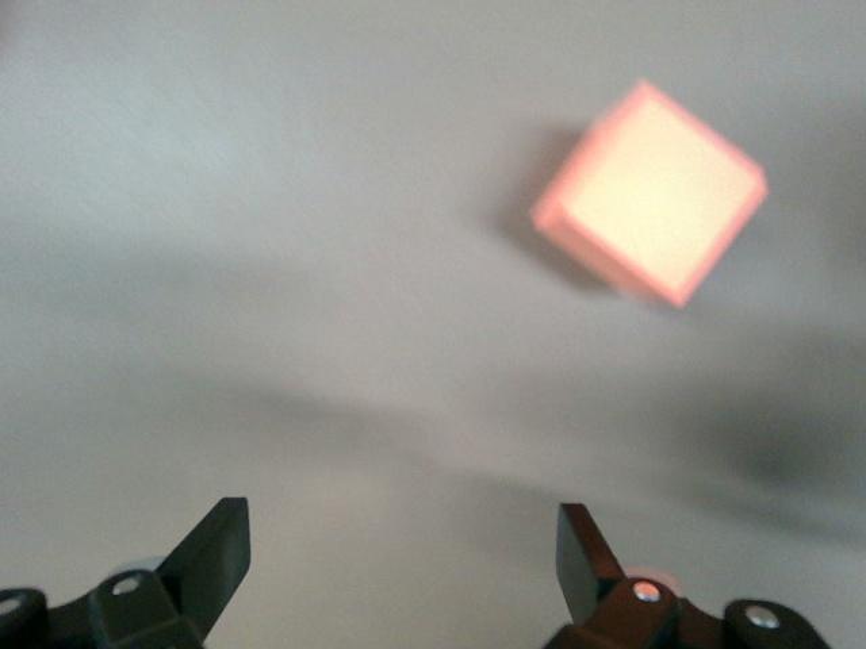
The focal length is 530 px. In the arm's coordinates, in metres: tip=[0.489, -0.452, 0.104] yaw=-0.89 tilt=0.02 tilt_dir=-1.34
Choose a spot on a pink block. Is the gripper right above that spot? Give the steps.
Pink block: pixel (654, 195)
Spot straight below the gripper: (414, 429)
Offset right in the image ≈ 0.098 m
Offset up in the image ≈ 0.108 m
Image right, in the arm's axes = (cos(yaw), sin(yaw)) = (cos(-0.89), sin(-0.89)) = (0.629, -0.777)
Image up, in the arm's axes = (-sin(yaw), cos(yaw)) = (0.777, 0.629)
Move = offset right * image right + offset up * image up = 0.098 * (0.629, -0.777) + 0.108 * (0.777, 0.629) = (0.146, -0.008) m
Goal = tip + move = (0.489, -0.452) + (0.146, -0.008) = (0.635, -0.460) m
Length of the move = sqrt(0.146^2 + (-0.008)^2) = 0.146 m
Lined up (within 0.02 m)? 0.146 >= 0.02, so no
